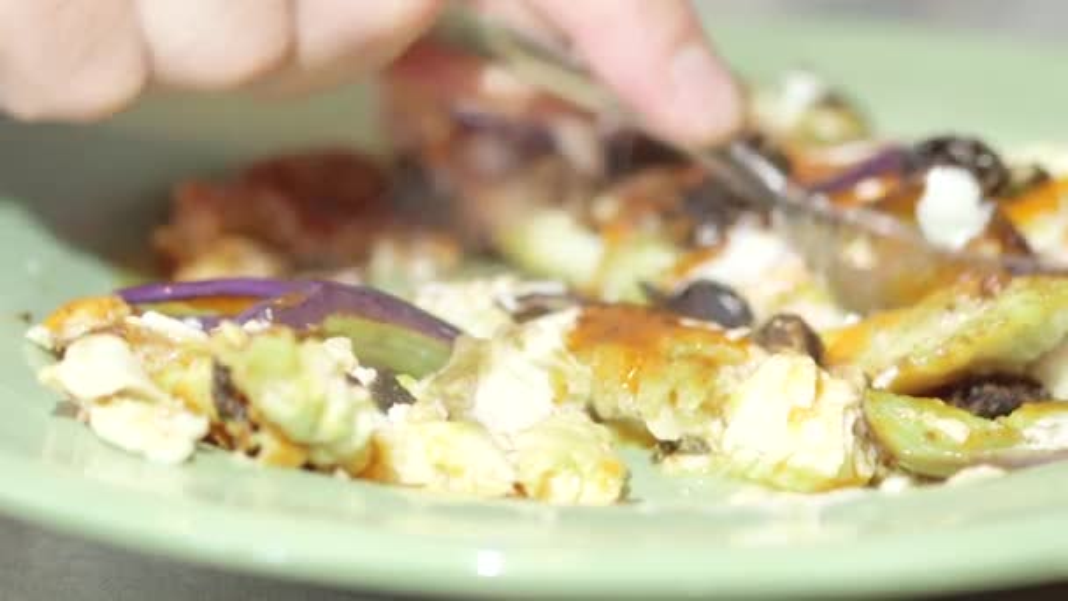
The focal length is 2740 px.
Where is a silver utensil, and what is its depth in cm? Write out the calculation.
Position in the image: (801, 213)
Edges: (443, 18), (1065, 271)
Apparent span = sqrt((1065 - 443)**2 + (271 - 18)**2) = 671 px
Actual span ~ 12.5 cm
Depth = focal length * actual span / apparent span = 2740 * 12.5 / 671 = 51.0 cm
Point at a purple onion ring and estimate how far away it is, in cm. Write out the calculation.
Position in the image: (295, 303)
Edges: (116, 292), (457, 331)
Apparent span = sqrt((457 - 116)**2 + (331 - 292)**2) = 343 px
Actual span ~ 5.6 cm
Depth = focal length * actual span / apparent span = 2740 * 5.6 / 343 = 44.7 cm
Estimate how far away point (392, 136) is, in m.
0.611
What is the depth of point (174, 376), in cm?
40.9
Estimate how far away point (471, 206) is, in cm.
57.8
